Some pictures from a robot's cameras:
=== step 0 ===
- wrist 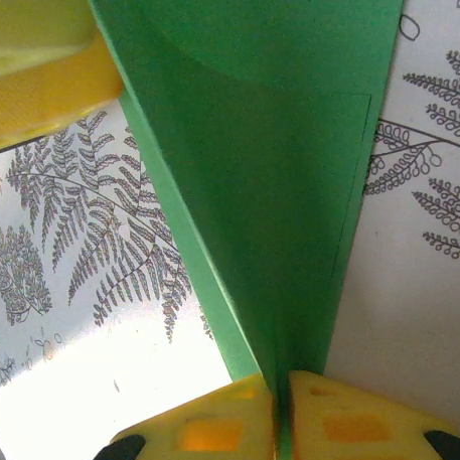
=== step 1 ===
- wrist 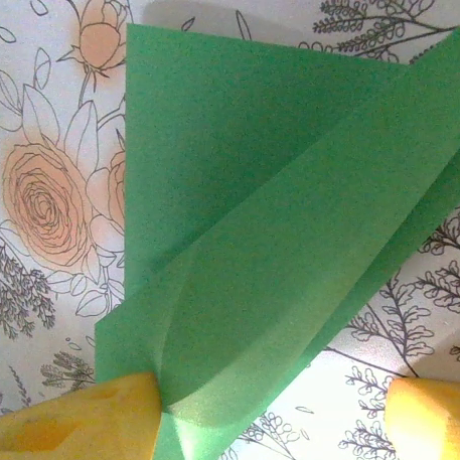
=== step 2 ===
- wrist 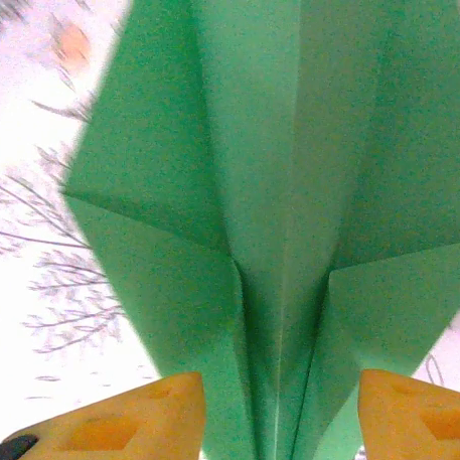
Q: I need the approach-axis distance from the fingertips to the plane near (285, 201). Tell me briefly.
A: About 30 millimeters along the axis.
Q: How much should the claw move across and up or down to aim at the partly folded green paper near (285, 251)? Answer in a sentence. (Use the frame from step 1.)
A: You'd go 0 millimeters to the right and 35 millimeters up.
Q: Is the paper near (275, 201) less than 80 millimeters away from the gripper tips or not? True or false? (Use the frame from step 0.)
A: True
